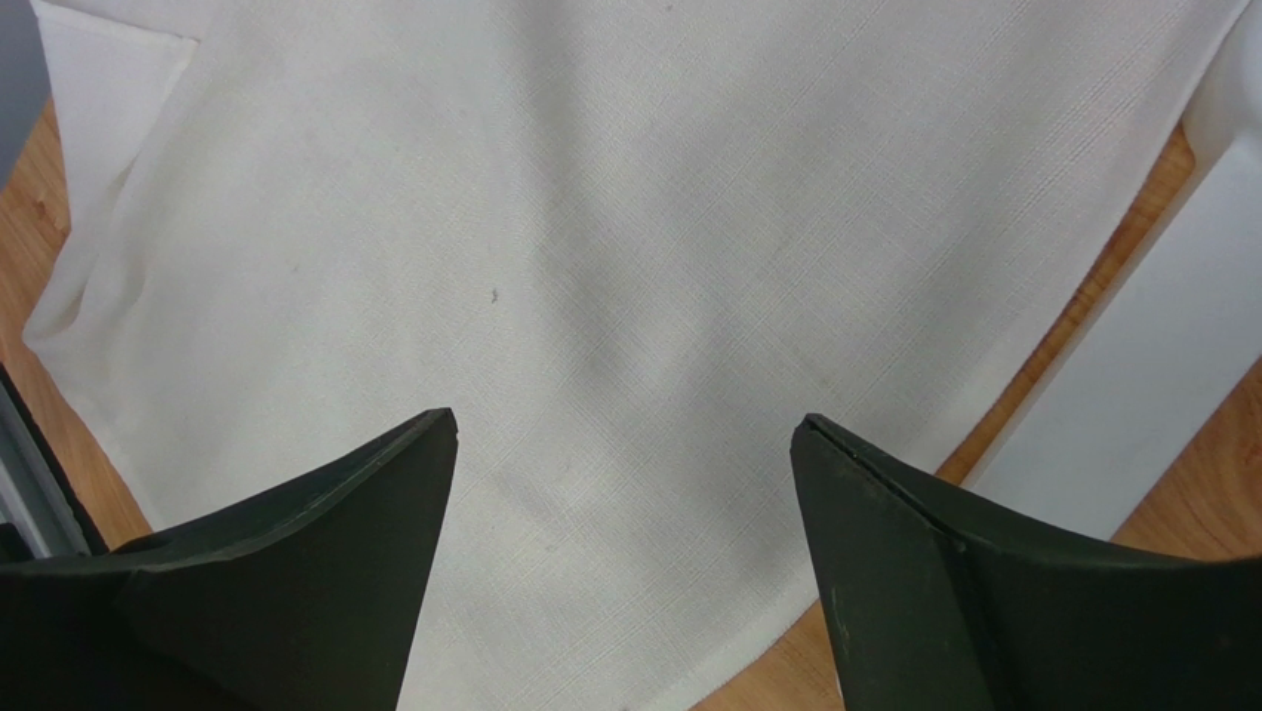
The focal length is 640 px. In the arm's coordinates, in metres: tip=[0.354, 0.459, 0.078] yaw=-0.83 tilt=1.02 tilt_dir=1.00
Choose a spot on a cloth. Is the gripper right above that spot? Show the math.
Cloth: at (646, 225)
Spot straight below the gripper: (693, 420)
Error right in the picture ~ -0.016 m
Error up in the picture ~ 0.064 m
Picture right, in the arm's axes = (cos(yaw), sin(yaw)) = (cos(-0.83), sin(-0.83)) = (0.675, -0.738)
Picture up, in the arm's axes = (-sin(yaw), cos(yaw)) = (0.738, 0.675)
Move = error right * picture right + error up * picture up = -0.016 * (0.675, -0.738) + 0.064 * (0.738, 0.675) = (0.036, 0.055) m
Target = tip + move = (0.354, 0.459) + (0.036, 0.055) = (0.390, 0.514) m
Length of the move = sqrt(0.036**2 + 0.055**2) = 0.066 m
Lined up (within 0.02 m)? 0.066 >= 0.02, so no
